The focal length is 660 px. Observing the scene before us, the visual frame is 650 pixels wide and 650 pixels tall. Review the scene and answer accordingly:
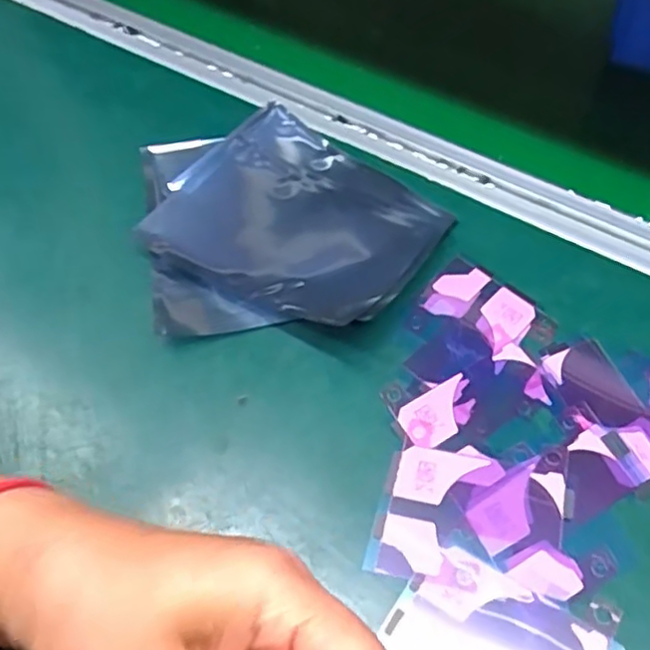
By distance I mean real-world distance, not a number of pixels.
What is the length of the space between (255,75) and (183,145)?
0.099 metres

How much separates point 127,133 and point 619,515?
0.363m

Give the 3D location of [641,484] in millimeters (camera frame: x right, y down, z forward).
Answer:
(146, 73, 287)

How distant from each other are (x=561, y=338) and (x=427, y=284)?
0.078m

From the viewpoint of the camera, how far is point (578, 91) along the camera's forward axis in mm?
515

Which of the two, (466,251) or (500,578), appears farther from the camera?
(466,251)

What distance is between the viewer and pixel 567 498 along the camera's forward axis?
285mm

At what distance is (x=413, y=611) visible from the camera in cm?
27.2

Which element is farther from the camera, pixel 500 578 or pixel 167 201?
pixel 167 201

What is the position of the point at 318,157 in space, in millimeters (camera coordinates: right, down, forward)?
(-2, -105, 411)

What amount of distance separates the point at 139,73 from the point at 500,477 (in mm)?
378

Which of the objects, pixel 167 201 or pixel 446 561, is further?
pixel 167 201

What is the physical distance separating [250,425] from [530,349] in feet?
0.478

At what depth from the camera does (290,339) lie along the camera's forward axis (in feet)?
1.140

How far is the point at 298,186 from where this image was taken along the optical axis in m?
0.398

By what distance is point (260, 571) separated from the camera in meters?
0.206

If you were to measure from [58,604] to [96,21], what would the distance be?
470 mm

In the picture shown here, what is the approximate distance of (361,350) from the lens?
1.117 ft

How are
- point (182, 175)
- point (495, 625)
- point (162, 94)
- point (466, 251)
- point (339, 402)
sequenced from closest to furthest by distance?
point (495, 625) < point (339, 402) < point (466, 251) < point (182, 175) < point (162, 94)

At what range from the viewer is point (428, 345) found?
33.9 centimetres

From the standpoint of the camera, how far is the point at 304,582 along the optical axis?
0.676ft

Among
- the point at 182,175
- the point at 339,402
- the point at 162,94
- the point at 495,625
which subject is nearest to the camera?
the point at 495,625

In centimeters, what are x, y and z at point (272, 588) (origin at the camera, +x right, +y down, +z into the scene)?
(-1.4, 7.8, 20.3)
